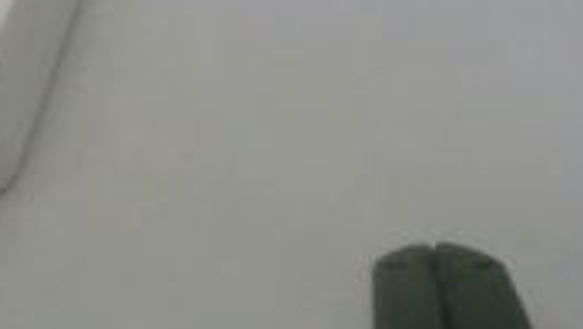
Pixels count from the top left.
Question: What's the z-distance of the point at (219, 189) from the camera?
(A) 88 mm (B) 192 mm
Answer: B

Question: What's the z-distance of the point at (118, 159) from the camera?
(A) 362 mm (B) 203 mm
Answer: B

Question: What's the z-distance of the point at (521, 186) from the camera?
(A) 182 mm (B) 262 mm
Answer: A

Question: What's the z-distance of the point at (239, 166) from the camera?
(A) 127 mm (B) 82 mm (C) 53 mm (D) 197 mm
Answer: D

Question: What's the z-distance of the point at (541, 189) from the camera?
(A) 181 mm (B) 88 mm
Answer: A

